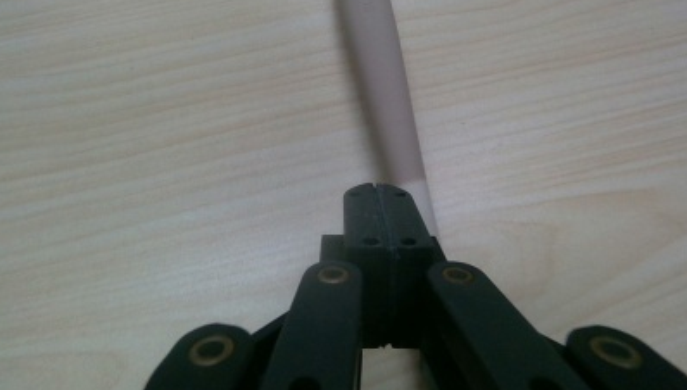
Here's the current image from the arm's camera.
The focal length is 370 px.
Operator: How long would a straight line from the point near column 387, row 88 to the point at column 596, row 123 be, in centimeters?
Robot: 9.5
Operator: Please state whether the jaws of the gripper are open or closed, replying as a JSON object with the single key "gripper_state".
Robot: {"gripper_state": "closed"}
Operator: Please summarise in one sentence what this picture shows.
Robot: The picture shows a black gripper in front of a slender, muted pinkish-brown rod-like object resting on a pale wood-grain surface.
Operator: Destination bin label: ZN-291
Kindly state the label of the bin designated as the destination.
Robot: ZN-291
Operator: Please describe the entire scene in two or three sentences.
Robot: A black mechanical gripper with its two fingertips pressed together extends into view from the bottom of the image. Beyond it, a smooth, rod-like object in a muted pinkish-brown, with a paler section near the gripper, lies on a light surface with a wood-grain pattern. The object continues past the top edge of the image.
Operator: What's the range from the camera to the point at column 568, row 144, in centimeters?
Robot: 15.7
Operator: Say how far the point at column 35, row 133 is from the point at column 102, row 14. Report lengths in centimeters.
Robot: 6.2
